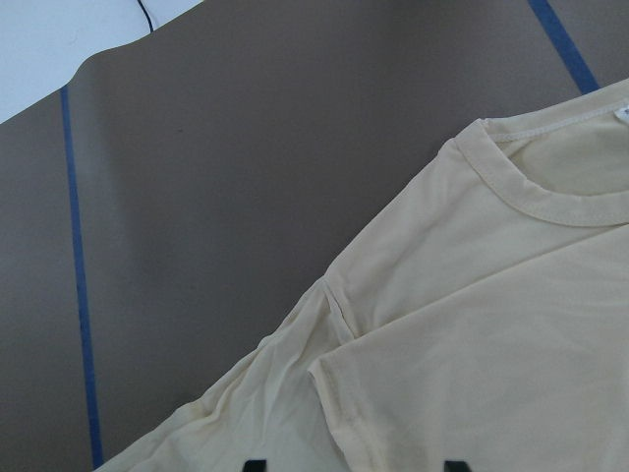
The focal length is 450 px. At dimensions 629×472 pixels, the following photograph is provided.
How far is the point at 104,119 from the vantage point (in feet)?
1.381

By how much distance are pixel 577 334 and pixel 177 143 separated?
319 millimetres

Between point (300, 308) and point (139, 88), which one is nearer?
point (300, 308)

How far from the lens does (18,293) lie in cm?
40.9

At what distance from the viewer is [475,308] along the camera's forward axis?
10.26 inches

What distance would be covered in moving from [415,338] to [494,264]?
0.209 feet

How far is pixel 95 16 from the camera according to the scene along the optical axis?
629mm

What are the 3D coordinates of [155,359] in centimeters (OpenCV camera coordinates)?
(-11.9, 9.3, 33.8)

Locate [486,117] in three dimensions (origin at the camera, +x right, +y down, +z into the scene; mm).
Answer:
(108, -74, 289)

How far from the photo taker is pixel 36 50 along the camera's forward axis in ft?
2.161

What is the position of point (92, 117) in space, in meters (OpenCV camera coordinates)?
(-0.210, -0.110, 0.428)

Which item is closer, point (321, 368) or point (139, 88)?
point (321, 368)

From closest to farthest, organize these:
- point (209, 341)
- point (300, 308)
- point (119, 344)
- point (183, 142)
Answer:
1. point (300, 308)
2. point (209, 341)
3. point (119, 344)
4. point (183, 142)

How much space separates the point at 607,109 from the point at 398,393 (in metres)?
0.203

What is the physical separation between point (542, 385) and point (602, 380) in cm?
2.9

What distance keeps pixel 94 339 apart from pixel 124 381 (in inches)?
1.81

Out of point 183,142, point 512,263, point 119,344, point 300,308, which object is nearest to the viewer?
point 512,263

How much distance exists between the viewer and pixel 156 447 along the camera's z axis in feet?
1.035

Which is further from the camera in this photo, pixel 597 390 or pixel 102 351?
pixel 102 351

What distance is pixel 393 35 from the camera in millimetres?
328

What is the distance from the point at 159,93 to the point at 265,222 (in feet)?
0.560

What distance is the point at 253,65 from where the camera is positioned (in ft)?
1.217

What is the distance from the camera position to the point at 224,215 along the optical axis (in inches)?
13.61
